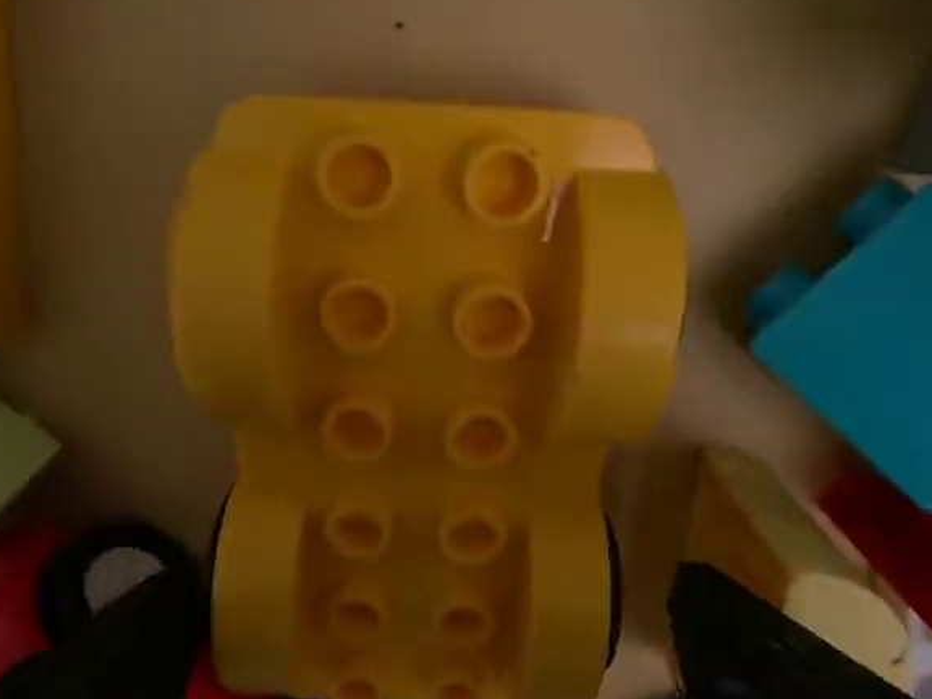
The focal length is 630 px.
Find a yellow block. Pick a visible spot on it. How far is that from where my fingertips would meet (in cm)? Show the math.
Where the fingertips would meet: at (434, 601), depth ≈ 9.5 cm
Yellow block: at (429, 296), depth ≈ 7.4 cm
Forward = object depth − fingertip depth = 7.4 − 9.5 = -2.1 cm
Right of the fingertips ≈ -0.1 cm
Down from the fingertips ≈ -4.3 cm
Distance = √(forward² + right² + down²) = √((-2.1)² + (-0.1)² + (-4.3)²) = 4.8 cm
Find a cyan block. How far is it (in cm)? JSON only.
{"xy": [855, 345], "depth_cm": 8.1}
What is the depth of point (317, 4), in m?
0.08
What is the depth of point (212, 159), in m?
0.07
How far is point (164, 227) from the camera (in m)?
0.10
